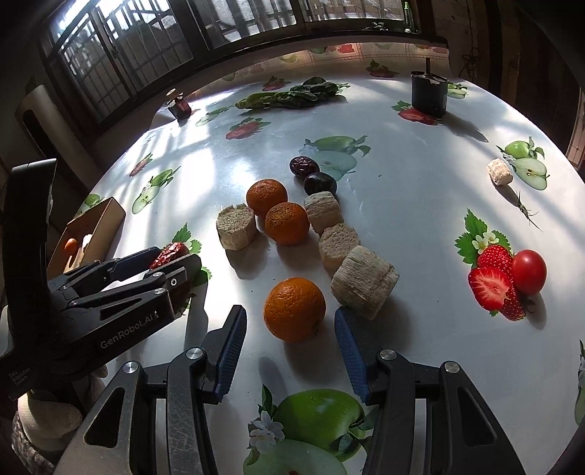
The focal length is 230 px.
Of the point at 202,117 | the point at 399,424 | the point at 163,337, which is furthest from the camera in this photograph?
the point at 202,117

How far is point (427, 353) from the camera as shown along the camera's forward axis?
100 mm

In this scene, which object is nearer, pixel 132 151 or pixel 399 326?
pixel 399 326

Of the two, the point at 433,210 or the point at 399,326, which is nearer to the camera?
the point at 399,326

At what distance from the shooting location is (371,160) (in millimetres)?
198

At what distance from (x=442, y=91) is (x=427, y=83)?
26 millimetres

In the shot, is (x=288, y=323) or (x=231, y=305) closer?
(x=288, y=323)

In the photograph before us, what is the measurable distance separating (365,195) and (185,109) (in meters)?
0.616

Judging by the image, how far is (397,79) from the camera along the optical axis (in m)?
0.338

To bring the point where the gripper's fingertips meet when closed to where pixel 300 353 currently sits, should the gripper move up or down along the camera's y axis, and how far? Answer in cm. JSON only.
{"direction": "down", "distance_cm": 2.2}

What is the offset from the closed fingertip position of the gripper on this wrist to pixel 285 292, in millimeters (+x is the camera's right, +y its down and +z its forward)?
(-3, -16, -18)

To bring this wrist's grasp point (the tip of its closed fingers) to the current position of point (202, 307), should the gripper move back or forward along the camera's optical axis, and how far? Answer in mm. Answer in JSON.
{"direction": "forward", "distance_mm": 26}

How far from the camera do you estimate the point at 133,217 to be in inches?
10.39

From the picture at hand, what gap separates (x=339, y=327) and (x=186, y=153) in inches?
14.07

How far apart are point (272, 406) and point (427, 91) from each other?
1.265 feet

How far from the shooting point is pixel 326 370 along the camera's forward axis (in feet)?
0.369

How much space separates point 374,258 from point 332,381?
71 mm

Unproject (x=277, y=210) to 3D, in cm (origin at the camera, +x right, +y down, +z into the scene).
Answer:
(-0.8, -2.9, 15.3)

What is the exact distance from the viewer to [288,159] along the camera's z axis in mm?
228

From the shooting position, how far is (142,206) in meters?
0.270

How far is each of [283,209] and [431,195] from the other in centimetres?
12.5

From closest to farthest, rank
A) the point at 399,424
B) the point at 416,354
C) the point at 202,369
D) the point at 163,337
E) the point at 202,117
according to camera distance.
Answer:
the point at 399,424, the point at 202,369, the point at 416,354, the point at 163,337, the point at 202,117

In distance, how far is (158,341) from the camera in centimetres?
14.7

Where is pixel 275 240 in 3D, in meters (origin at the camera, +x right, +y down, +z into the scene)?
(-0.010, -0.009, 0.161)

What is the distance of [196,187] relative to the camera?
246mm

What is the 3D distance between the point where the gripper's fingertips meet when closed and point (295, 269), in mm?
35

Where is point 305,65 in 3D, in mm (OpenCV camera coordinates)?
(40, -470, 420)
